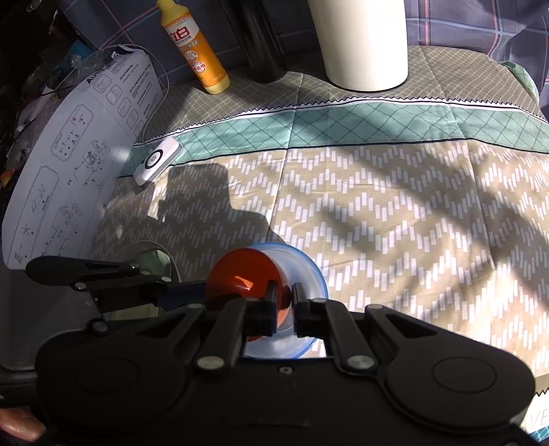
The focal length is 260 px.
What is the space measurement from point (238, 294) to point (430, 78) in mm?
434

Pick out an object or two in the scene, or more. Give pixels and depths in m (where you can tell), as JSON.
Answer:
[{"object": "printed white box", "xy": [75, 164], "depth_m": 0.337}, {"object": "white cylinder", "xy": [360, 45], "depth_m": 0.282}, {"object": "clear glass dish", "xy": [148, 254]}, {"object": "yellow detergent bottle", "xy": [195, 47], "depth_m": 0.363}, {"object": "orange bowl", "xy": [240, 270], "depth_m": 0.148}]

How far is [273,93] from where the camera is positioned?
1.297ft

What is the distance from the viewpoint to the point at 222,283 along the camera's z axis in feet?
0.483

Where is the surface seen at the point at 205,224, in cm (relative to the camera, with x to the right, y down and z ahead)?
(-10.0, -0.2, 31.0)

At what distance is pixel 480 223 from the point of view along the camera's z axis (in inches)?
8.24

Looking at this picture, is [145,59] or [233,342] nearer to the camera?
[233,342]

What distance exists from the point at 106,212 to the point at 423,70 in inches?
25.06

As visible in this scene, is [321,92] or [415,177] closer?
[415,177]

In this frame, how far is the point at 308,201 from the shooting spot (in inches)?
11.19

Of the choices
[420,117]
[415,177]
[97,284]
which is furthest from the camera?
[420,117]

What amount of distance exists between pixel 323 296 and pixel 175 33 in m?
0.473

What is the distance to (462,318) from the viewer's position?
0.172 meters

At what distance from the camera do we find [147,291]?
0.488ft

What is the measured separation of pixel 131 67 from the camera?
40.6cm

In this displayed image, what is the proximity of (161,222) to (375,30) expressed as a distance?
40.9 centimetres

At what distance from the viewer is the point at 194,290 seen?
167 mm

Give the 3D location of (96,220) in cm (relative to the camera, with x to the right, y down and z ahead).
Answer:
(-37.0, -1.0, 40.4)
